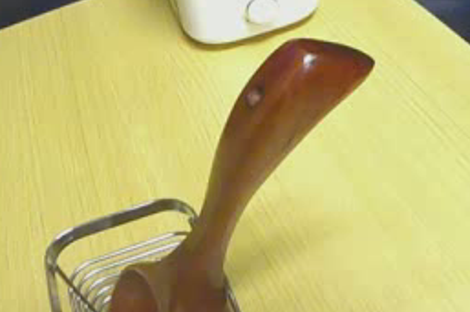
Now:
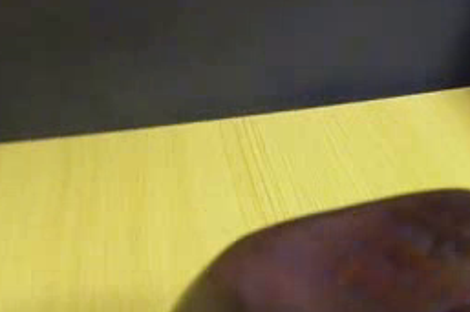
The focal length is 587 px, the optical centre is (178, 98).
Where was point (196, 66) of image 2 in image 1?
out of view
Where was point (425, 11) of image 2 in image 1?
out of view
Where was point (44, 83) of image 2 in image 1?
out of view
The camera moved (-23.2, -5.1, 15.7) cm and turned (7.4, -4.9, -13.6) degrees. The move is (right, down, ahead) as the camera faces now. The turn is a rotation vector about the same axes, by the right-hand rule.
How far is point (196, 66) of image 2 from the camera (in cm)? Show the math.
In image 1: out of view, so can't triangulate
Depth by eye ≈ 45.7 cm
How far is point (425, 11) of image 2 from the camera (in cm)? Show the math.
In image 1: out of view, so can't triangulate
Depth by eye ≈ 45.0 cm
